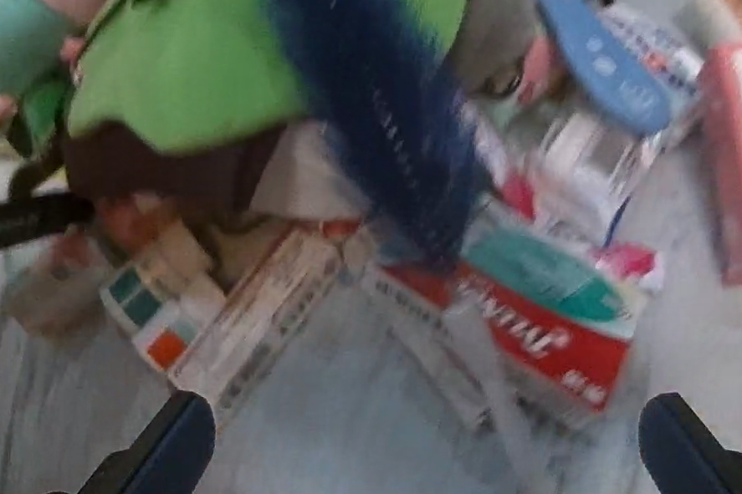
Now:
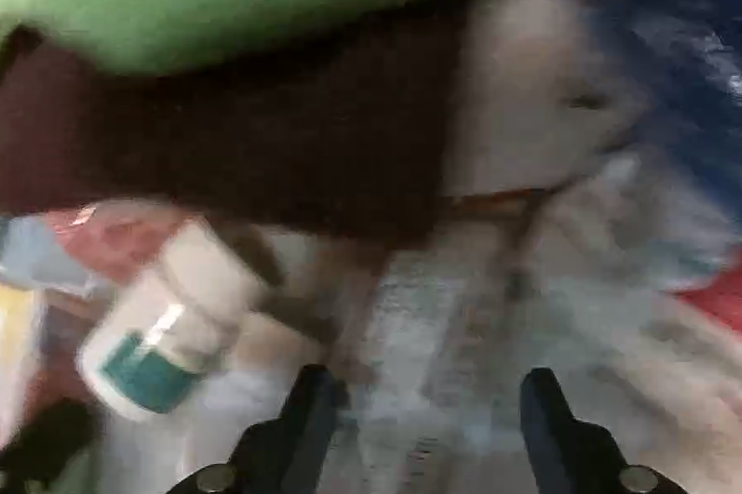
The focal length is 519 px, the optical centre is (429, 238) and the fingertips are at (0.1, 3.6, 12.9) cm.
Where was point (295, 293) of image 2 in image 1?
[227, 271]
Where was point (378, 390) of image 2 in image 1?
[248, 313]
